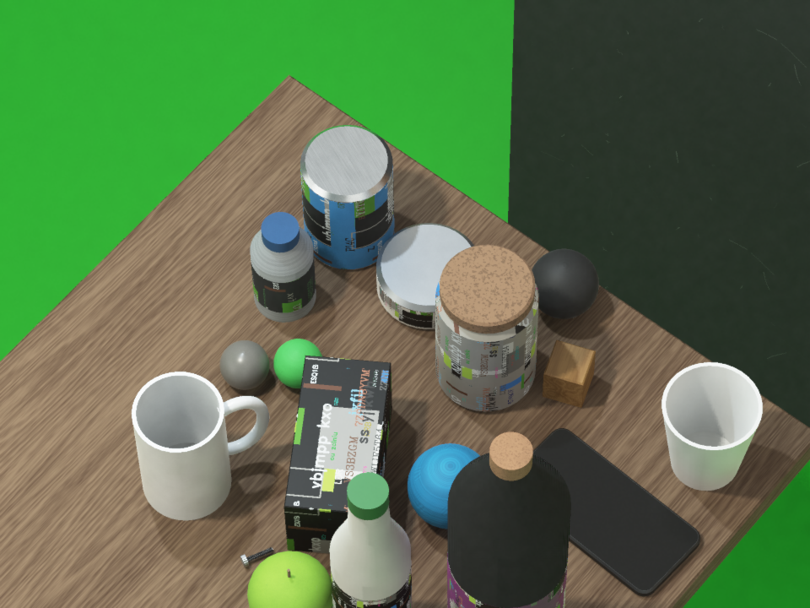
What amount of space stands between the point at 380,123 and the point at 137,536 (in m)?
1.121

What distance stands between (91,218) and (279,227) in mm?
986

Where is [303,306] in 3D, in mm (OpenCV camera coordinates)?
(-82, 2, 2833)

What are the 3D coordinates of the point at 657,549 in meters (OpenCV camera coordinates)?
(0.196, 0.191, 2.724)

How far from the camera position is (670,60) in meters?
3.206

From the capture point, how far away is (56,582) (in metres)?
2.724

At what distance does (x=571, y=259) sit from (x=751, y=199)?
519 mm

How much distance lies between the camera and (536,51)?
3.360m

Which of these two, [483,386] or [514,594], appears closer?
[514,594]

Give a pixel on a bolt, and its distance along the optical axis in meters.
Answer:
[254,556], 2.727 meters

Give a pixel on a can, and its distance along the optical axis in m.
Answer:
[348, 196], 2.775 m

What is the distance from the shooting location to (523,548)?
97.12 inches

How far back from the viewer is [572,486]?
108.41 inches

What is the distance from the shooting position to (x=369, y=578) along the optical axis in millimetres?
2560

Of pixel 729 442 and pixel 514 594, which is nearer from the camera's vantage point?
pixel 514 594

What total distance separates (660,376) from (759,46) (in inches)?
16.08

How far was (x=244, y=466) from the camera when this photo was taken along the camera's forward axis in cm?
277.5

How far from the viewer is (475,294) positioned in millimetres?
2697

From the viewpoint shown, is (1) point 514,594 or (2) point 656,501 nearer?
(1) point 514,594
